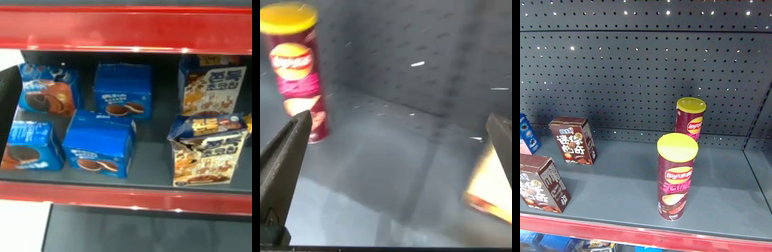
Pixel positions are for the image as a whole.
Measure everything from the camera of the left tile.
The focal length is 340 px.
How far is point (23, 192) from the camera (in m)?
0.61
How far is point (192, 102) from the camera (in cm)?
61.0
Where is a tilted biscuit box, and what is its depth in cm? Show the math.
Position in the image: (210, 150)
Edge pixels: (172, 151), (242, 148)
Size in pixels = sqrt((242 - 172)^2 + (151 - 148)^2) = 70 px
Physical size: about 10.8 cm
Depth = focal length * physical size / size in pixels = 340 * 10.8 / 70 = 52.5 cm
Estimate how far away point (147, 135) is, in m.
0.64
